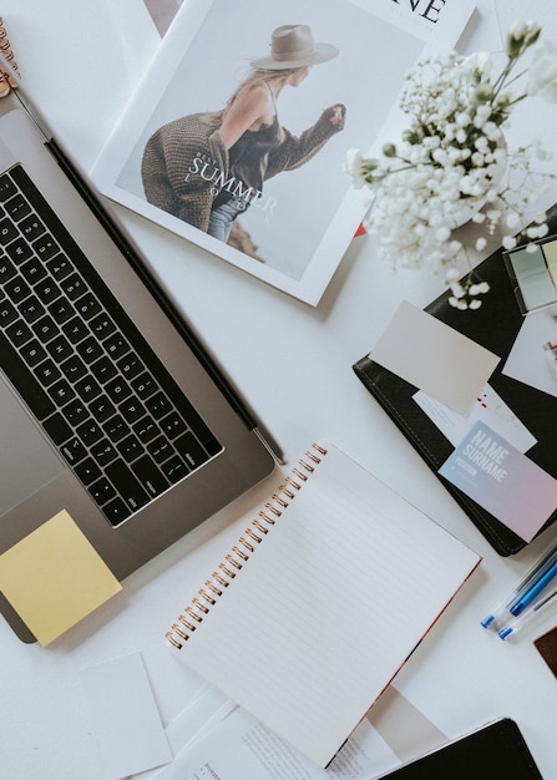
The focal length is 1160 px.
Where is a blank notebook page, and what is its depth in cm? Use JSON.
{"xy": [329, 606], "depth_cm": 92.9}
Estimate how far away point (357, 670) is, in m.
0.922
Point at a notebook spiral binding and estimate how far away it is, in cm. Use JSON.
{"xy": [242, 551], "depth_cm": 93.8}
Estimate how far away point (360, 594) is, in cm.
92.8
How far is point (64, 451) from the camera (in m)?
0.924
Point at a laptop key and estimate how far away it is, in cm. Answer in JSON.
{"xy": [127, 485], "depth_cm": 92.0}
